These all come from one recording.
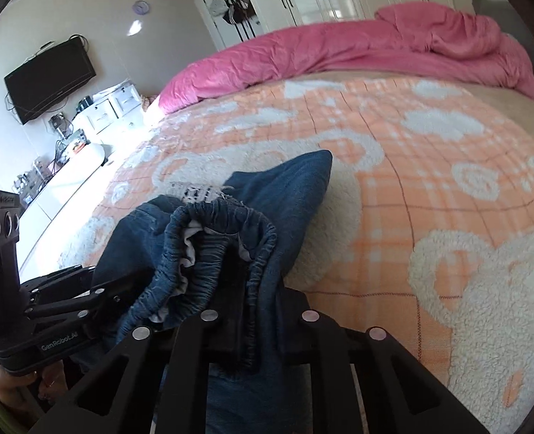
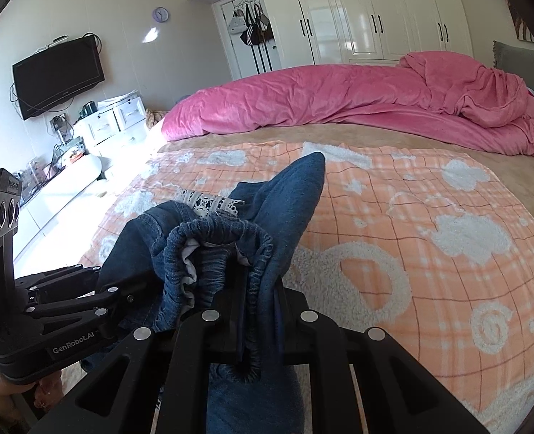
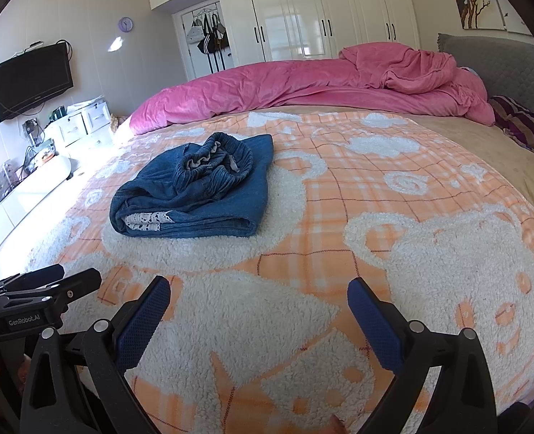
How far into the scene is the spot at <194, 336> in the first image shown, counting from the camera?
6.2 cm.
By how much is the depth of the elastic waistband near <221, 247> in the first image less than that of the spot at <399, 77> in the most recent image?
42.7 cm.
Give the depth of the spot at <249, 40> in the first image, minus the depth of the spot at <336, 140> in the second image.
15.1 cm.
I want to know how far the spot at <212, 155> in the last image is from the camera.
25.8 cm.
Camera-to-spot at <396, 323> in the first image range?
9.8 cm.
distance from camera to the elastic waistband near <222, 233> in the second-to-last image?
11.4 cm.
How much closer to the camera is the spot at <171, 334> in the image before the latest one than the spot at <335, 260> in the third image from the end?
7.6 cm.
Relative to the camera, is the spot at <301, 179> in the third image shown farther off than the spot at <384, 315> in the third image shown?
Yes.
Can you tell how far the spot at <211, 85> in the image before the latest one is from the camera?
250.7 cm.
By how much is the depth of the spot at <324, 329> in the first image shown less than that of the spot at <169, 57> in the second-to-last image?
170.0 cm.
